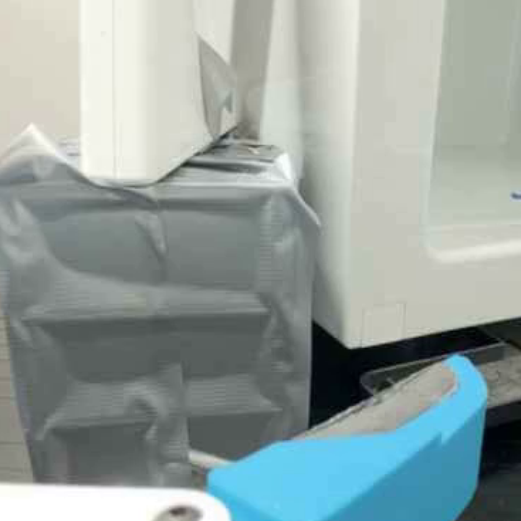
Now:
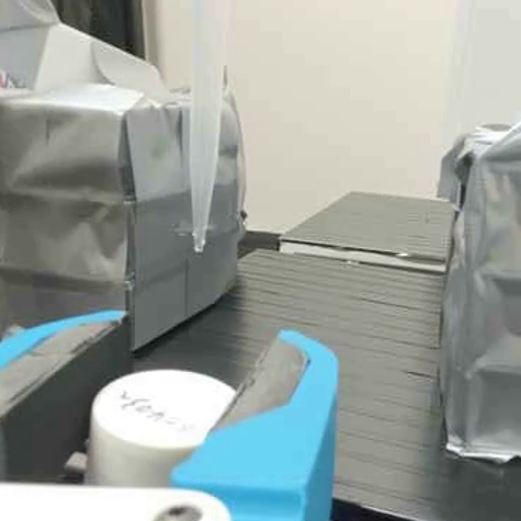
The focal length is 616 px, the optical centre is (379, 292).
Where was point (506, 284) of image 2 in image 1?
[57, 328]
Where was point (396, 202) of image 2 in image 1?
hidden
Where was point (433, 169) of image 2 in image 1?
hidden
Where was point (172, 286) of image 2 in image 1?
out of view
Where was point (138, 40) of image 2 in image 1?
out of view
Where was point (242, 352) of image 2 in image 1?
out of view
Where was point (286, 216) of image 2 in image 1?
hidden
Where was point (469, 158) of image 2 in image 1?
out of view
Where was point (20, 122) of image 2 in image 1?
out of view
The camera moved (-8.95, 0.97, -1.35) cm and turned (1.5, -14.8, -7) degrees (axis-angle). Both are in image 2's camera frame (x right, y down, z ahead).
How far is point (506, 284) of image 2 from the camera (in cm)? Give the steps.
In image 1: (57, 328)
Lens distortion: small
Without the rotation = (57, 328) rotated by (-1.5, 14.8, 7) degrees = (236, 313)
Shift in x = 236 − 506 = -270 px
Pixels from centre = 236 − 379 = -143 px
Depth = (focal length × move right − pixels from centre × move ahead) ÷ shift = (616 × (-8.95) − (-143) × (-1.35)) ÷ (-270) = (-5513.2 − 193.05) ÷ (-270) = -5706.25 ÷ (-270) = 21.1 cm
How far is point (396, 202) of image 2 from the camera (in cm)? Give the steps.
In image 1: hidden, so can't triangulate
Depth ≈ 69.3 cm
